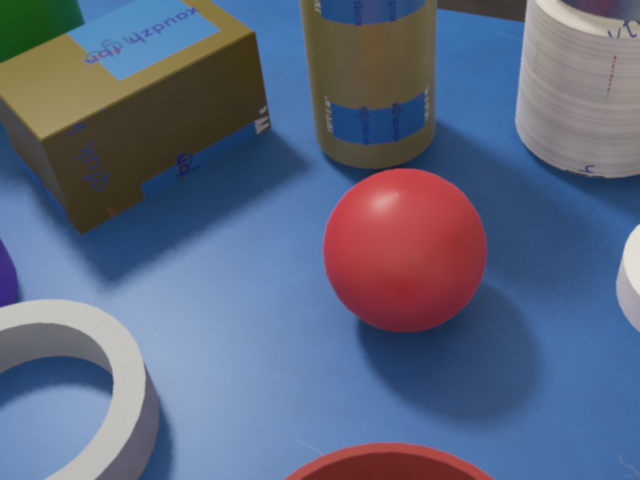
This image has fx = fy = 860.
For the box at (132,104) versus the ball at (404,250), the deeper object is the box.
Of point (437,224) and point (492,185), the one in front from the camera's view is point (437,224).
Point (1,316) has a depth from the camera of 36.2 centimeters.
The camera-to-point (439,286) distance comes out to 32.6 centimeters.
